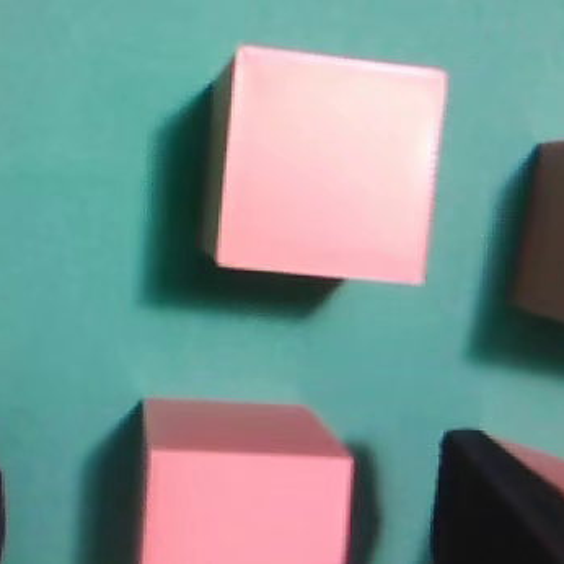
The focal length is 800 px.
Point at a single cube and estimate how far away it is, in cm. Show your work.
Pixel: (245, 527)
Edge pixels: (140, 530), (350, 539)
Size in pixels = √((350 − 140)² + (539 − 530)²) = 210 px
Real size ≈ 3.0 cm
Distance from the camera = focal length × real size ÷ size in pixels = 800 × 3.0 ÷ 210 = 11.4 cm
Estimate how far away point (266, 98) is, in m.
0.109
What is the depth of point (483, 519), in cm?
10.0
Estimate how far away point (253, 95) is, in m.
0.108
